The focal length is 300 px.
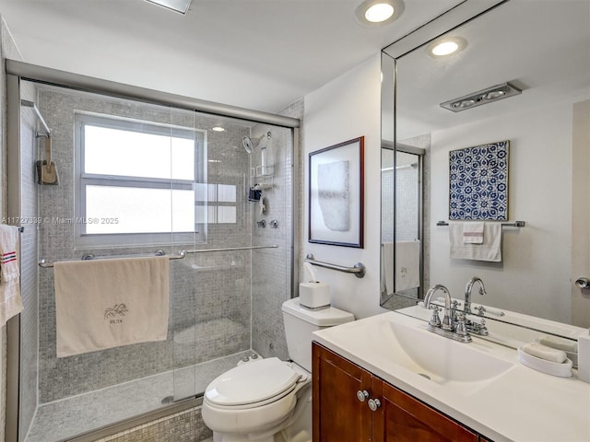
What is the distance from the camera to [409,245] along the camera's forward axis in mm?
1516

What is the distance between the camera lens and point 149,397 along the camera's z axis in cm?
196

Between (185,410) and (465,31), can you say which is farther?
(185,410)

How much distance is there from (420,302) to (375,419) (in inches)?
25.3

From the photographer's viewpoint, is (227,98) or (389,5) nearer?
(389,5)

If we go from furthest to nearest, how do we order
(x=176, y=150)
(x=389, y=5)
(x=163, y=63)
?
(x=176, y=150), (x=163, y=63), (x=389, y=5)

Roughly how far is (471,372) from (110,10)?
6.65ft

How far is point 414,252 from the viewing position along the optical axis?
4.90 ft

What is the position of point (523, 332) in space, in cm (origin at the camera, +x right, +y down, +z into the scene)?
(83, 41, 108)

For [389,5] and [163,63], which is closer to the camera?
[389,5]

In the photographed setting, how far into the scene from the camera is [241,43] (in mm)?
1515

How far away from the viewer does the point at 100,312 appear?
1.61 meters

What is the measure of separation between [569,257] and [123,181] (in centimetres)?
228

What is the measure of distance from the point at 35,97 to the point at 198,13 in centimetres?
105

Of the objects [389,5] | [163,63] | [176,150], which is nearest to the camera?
[389,5]

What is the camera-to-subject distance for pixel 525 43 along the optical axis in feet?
3.61

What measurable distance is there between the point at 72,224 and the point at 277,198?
4.32 feet

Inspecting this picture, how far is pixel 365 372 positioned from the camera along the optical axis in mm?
1008

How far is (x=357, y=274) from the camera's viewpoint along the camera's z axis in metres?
1.73

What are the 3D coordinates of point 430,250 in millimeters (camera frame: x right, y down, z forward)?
(642, 142, 1419)

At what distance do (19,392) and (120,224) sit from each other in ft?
3.17

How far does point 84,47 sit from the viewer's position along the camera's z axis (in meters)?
1.57

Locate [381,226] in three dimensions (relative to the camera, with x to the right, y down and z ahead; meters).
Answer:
(0.47, 0.03, 1.61)
